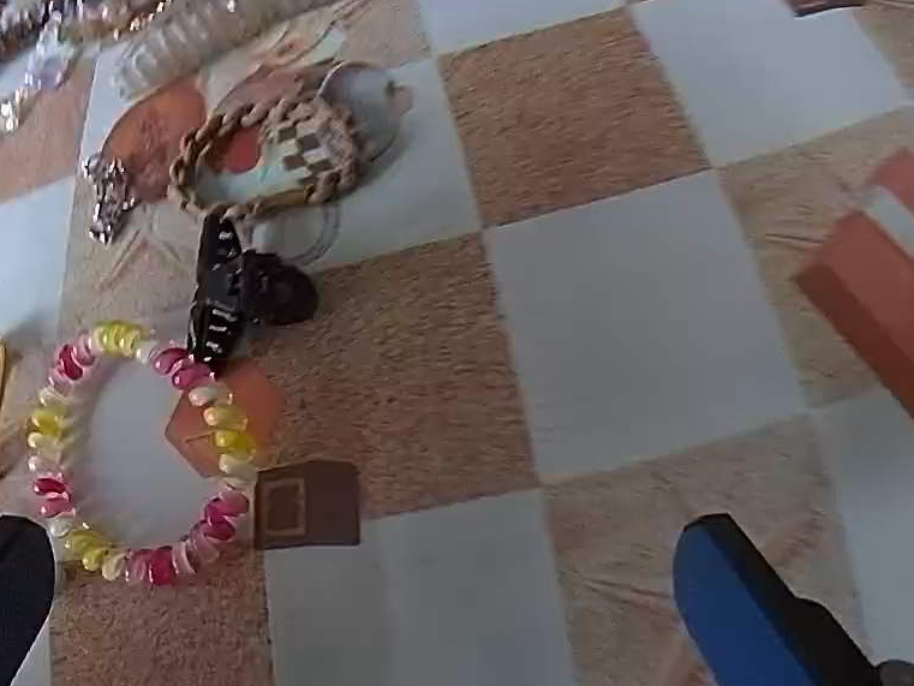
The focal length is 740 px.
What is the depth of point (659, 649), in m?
0.128
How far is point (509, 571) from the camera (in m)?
0.145
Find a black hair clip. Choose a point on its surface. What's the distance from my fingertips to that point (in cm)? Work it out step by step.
Where the fingertips would meet: at (367, 517), depth ≈ 12.9 cm
Black hair clip: at (244, 287), depth ≈ 17.7 cm
Ahead = object depth − fingertip depth = 17.7 − 12.9 = 4.8 cm
Right of the fingertips ≈ -2.9 cm
Down from the fingertips ≈ -4.3 cm
Straight-line distance = √(ahead² + right² + down²) = √(4.8² + (-2.9)² + (-4.3)²) = 7.1 cm
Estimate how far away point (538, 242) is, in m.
0.177
